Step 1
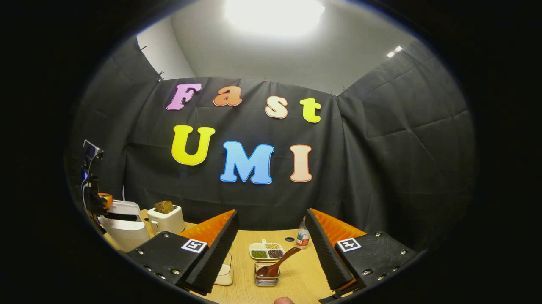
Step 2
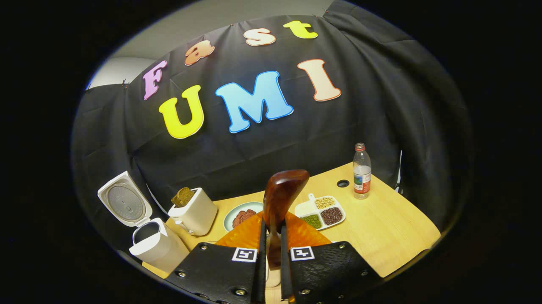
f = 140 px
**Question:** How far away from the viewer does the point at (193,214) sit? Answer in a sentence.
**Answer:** The distance between the lens and the point at (193,214) is 42.6 centimetres.

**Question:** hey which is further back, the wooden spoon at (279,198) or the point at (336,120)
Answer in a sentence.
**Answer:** In this photo, of the wooden spoon at (279,198) and the point at (336,120), the more distant one is the point at (336,120).

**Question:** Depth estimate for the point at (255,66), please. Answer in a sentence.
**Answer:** The point at (255,66) is at a depth of 59.3 centimetres.

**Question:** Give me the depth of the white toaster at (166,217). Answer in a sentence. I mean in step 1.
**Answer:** The range from the camera to the white toaster at (166,217) is 40.4 centimetres.

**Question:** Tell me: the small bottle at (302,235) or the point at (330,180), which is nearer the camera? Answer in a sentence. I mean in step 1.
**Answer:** Of the small bottle at (302,235) and the point at (330,180), nearest the camera position is the small bottle at (302,235).

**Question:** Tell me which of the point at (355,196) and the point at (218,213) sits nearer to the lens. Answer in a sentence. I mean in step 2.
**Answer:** Between the point at (355,196) and the point at (218,213), the one closer to the camera is the point at (355,196).

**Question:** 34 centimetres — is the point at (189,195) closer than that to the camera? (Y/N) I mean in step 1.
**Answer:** N

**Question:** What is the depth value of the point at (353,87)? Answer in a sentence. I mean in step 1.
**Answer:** In camera coordinates, the point at (353,87) has a depth of 105.6 centimetres.

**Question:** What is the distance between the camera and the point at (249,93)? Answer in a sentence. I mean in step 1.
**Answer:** Relative to the camera, the point at (249,93) sits at a depth of 104.0 centimetres.

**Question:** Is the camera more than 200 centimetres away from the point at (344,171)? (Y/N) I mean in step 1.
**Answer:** N

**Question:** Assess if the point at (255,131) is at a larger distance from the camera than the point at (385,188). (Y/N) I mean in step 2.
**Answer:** Y

